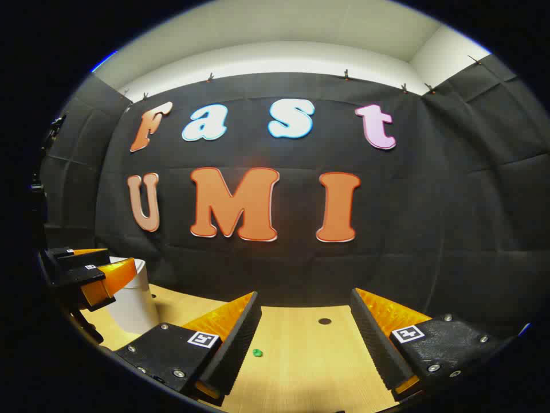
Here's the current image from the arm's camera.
[request] What is the depth value of point [373, 276]? Report lengths in m.
[reply] 0.65m.
[request] What is the depth value of point [183, 153]? Report lengths in m.
[reply] 0.72m.
[request] What is the depth value of point [219, 145]? Report lengths in m.
[reply] 0.70m.
[request] What is the depth value of point [421, 108]? Report lengths in m.
[reply] 0.59m.
[request] What is the depth value of point [203, 265]? Report lengths in m.
[reply] 0.71m.
